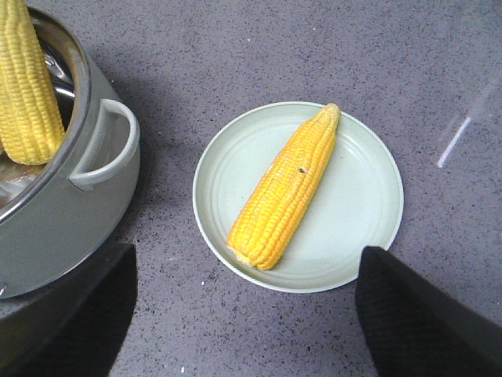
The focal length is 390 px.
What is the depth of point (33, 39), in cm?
31.3
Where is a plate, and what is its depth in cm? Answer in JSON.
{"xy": [354, 211], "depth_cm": 36.9}
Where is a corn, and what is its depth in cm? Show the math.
Pixel: (262, 231)
Edge pixels: (267, 171), (312, 196)
Apparent size = sqrt((312 - 267)**2 + (196 - 171)**2) = 51 px
True size ~ 4.5 cm
Distance = focal length * true size / apparent size = 390 * 4.5 / 51 = 34.4 cm
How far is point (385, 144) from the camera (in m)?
0.411
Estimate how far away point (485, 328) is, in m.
0.076
